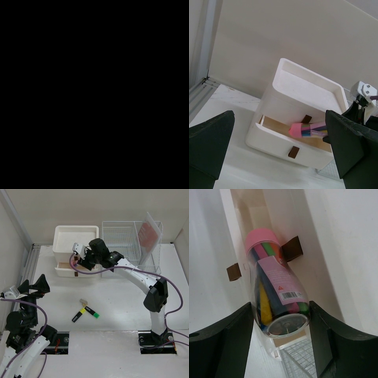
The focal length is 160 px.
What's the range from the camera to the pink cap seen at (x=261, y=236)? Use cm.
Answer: 16.7
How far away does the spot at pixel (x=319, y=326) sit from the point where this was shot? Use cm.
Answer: 9.6
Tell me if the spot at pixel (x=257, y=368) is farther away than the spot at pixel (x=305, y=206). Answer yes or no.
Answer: Yes.
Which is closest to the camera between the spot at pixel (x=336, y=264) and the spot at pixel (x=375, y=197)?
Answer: spot at pixel (x=336, y=264)
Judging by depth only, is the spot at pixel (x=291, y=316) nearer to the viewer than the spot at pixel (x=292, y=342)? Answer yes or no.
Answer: Yes.
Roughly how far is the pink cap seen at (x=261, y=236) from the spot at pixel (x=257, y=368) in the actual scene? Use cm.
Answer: 30.2
